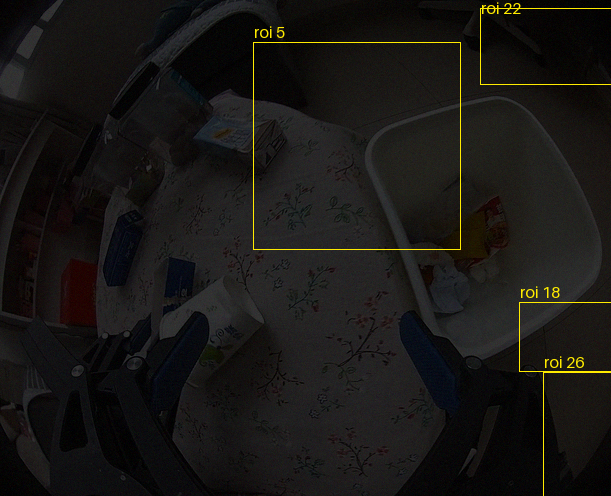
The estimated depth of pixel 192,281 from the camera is 24 cm.
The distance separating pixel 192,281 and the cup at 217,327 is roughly 10 cm.
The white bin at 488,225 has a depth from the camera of 30 cm.
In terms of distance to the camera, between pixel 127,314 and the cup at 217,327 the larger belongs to pixel 127,314.
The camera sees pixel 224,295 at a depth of 17 cm.
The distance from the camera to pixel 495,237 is 29 cm.
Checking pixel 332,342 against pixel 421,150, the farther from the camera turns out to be pixel 421,150.
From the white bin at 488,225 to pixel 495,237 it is 2 cm.
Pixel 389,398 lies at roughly 15 cm from the camera.
